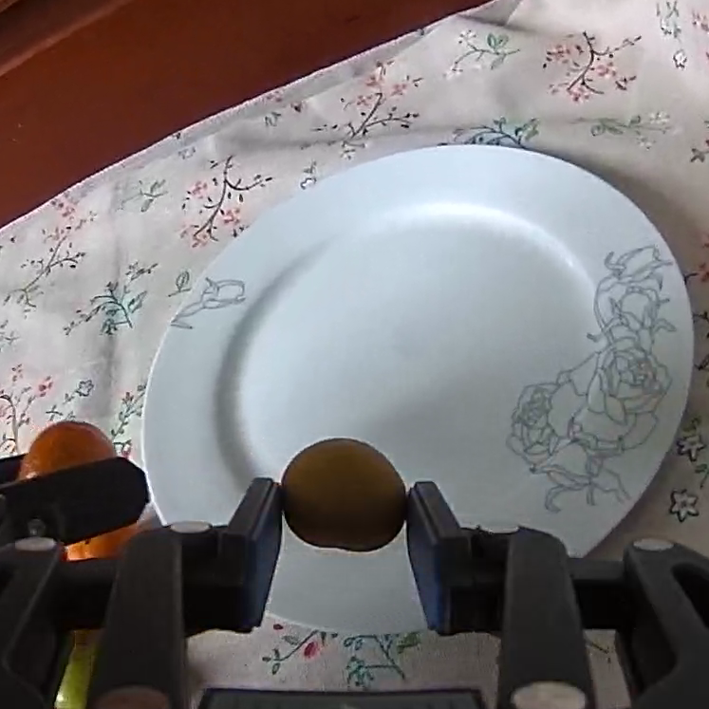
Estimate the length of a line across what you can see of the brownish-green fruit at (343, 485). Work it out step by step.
True span ~ 2.3 cm
Edge pixels: (343, 438), (343, 550)
Apparent span = 550 - 438 = 112 px
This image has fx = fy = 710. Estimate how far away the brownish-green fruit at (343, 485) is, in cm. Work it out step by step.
Depth = focal length * true span / apparent span = 710 * 2.3 / 112 = 14.6 cm
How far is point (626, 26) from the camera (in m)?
0.32
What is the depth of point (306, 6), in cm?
35.5
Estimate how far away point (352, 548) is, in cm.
14.0
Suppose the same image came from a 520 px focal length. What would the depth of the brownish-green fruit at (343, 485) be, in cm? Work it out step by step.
Depth = focal length * true span / apparent span = 520 * 2.3 / 112 = 10.7 cm
